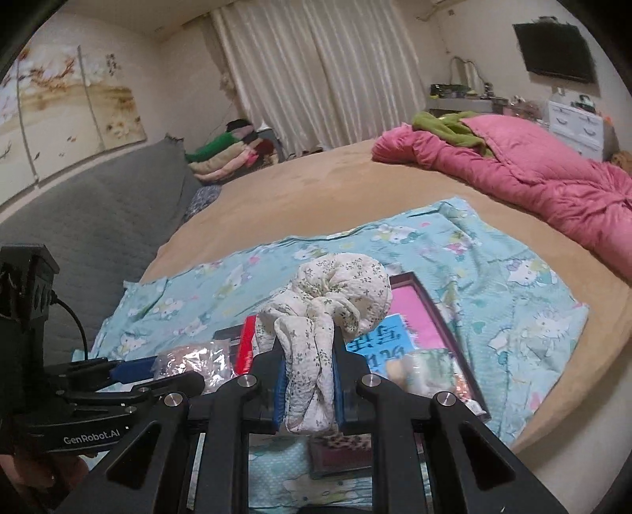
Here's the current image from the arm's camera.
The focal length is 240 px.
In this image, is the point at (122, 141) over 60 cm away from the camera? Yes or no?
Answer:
yes
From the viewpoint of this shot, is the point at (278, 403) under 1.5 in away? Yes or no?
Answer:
no
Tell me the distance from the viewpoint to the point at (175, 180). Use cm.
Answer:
142.9 cm
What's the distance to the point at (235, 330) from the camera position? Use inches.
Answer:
16.1 in
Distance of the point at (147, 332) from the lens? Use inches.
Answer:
22.2 in
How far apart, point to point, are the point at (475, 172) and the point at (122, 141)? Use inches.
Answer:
80.3 in
